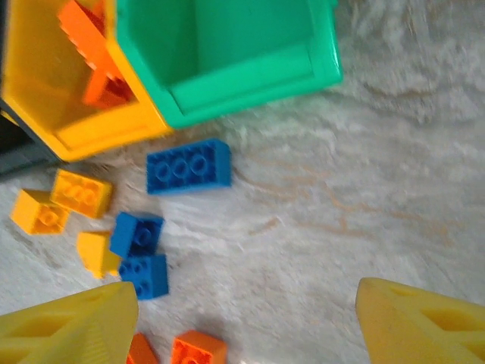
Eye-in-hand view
Query: Which way is the long blue brick @ (x=188, y=166) from the fingertips, left or right, and how far?
[A] 1.6in to the right
[B] 1.6in to the left
Result: [B] 1.6in to the left
Query: tcp to the long blue brick @ (x=188, y=166) along the approach axis, how far
[A] 5.0in
[B] 8.0in
[C] 3.2in
[D] 2.0in
Result: [A] 5.0in
